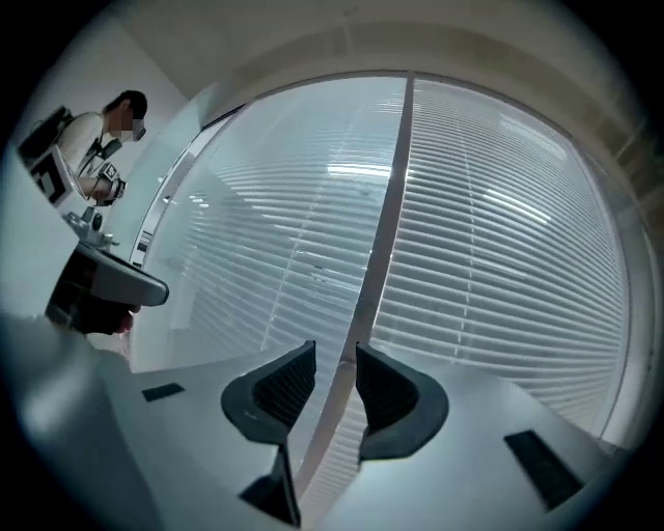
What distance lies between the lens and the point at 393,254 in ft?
0.839

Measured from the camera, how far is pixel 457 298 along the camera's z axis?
8.32 inches

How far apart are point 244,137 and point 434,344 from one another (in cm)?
105.1

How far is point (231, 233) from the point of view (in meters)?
0.389

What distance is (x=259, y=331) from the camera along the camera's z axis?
0.935 feet

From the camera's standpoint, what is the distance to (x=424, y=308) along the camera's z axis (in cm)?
22.1

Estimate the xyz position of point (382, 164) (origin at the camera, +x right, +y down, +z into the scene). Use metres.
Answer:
(0.118, -0.239, 0.331)

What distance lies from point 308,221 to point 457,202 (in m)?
0.314

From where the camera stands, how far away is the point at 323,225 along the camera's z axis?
0.320 metres

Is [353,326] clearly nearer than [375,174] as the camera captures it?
Yes

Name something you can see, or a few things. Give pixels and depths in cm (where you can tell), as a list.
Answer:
- post [389, 208]: 28.4 cm
- person [99, 146]

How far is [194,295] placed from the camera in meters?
0.364

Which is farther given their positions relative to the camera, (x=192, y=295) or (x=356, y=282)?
(x=192, y=295)

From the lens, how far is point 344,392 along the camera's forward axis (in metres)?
0.206

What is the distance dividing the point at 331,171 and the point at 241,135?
0.716 metres

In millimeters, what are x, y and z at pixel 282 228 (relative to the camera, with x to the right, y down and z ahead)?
(-116, -81, 346)

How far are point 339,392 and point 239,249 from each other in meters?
0.381
